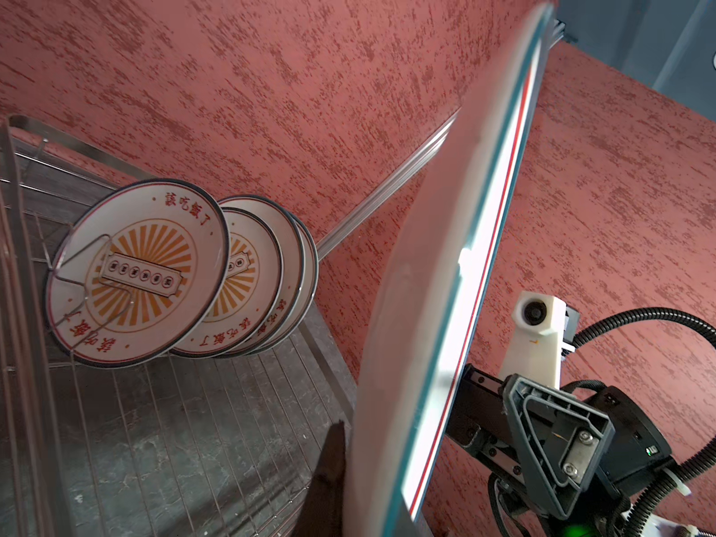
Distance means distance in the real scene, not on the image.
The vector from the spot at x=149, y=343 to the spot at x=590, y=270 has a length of 80.1 cm.
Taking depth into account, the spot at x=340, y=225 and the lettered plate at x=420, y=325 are 88.6 cm apart.
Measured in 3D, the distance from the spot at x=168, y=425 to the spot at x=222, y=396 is 8.3 cm.
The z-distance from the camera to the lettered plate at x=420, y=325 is 6.4 cm.
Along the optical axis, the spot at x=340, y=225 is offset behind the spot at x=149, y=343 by 67.3 cm.
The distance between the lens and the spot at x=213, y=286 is 27.6 cm.
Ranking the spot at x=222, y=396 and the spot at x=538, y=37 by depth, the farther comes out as the spot at x=222, y=396.
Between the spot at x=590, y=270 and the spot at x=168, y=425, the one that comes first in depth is the spot at x=168, y=425.
